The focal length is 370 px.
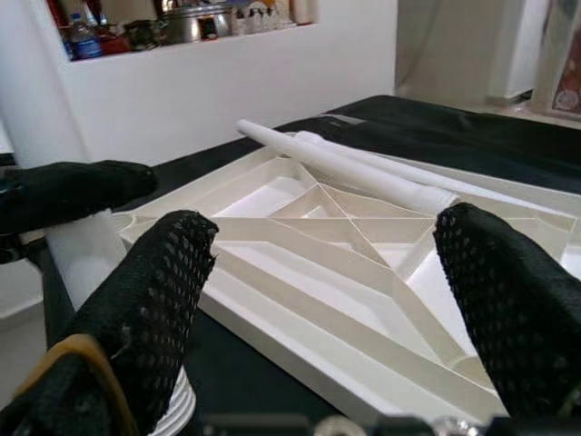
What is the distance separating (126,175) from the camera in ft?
0.555

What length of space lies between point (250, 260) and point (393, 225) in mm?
152

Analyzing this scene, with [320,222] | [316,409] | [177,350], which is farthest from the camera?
[320,222]

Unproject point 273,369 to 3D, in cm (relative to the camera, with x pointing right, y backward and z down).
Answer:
(-1.2, -27.4, 11.9)

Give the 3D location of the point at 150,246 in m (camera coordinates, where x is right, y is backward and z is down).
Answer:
(-0.029, -0.077, 0.007)

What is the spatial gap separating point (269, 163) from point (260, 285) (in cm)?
26.9

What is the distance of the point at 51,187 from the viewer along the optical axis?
155mm

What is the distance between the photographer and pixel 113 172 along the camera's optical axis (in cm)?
16.6

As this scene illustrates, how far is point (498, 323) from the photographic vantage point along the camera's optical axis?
7.1 cm

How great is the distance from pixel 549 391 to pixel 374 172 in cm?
39.4

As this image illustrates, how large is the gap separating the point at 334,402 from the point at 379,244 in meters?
0.175

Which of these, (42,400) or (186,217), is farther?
(186,217)

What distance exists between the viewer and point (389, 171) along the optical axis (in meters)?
0.464

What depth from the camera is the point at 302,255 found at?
365 millimetres

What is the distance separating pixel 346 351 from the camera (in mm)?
252

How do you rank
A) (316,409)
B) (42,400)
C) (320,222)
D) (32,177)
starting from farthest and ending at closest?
(320,222), (316,409), (32,177), (42,400)

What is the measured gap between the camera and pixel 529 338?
0.207ft

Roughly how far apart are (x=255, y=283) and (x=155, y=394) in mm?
257

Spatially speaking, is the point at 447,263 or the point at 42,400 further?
the point at 447,263

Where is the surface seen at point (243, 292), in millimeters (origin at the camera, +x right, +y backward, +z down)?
(-40, -316, 70)

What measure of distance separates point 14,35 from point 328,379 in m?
0.249

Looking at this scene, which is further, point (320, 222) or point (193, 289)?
point (320, 222)

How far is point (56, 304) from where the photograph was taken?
0.364 m
